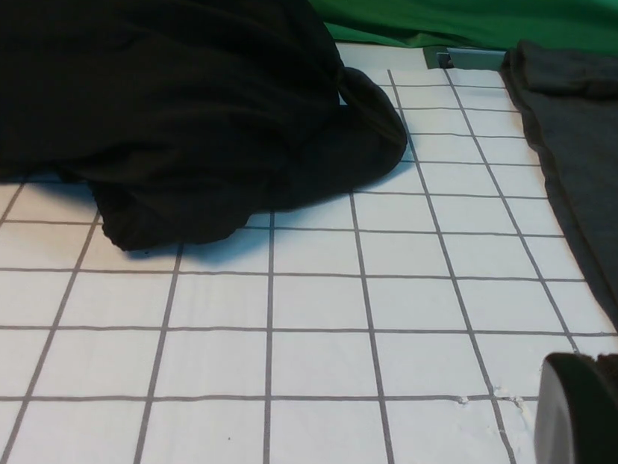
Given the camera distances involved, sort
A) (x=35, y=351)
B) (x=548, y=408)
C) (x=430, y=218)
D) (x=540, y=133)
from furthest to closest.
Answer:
(x=540, y=133)
(x=430, y=218)
(x=35, y=351)
(x=548, y=408)

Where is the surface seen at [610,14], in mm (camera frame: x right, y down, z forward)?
(269, -194, 589)

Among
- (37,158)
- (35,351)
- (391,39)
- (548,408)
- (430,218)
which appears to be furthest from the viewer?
(391,39)

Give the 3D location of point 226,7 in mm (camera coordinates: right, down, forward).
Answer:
(-45, -122, 370)

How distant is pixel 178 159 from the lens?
0.315m

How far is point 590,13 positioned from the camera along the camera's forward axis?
1.935ft

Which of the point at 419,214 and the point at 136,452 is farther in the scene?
the point at 419,214

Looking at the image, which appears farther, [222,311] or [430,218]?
[430,218]

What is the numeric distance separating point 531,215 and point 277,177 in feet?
0.509

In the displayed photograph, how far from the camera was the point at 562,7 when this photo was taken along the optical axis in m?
0.587

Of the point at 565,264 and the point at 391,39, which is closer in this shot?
the point at 565,264

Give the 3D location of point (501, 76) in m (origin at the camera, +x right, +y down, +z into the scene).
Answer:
(0.164, -0.132, 0.564)

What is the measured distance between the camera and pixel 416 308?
329 millimetres

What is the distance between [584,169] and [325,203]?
0.579 feet

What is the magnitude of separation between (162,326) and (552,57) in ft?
1.308

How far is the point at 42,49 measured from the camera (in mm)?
340

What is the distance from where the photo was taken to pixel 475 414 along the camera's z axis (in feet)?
0.914

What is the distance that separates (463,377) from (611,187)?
0.199 metres

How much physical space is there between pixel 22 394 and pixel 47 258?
87mm

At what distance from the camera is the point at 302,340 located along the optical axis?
307mm

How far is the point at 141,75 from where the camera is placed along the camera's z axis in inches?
12.92

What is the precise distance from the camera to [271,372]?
29.2 centimetres

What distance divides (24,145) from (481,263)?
0.797ft
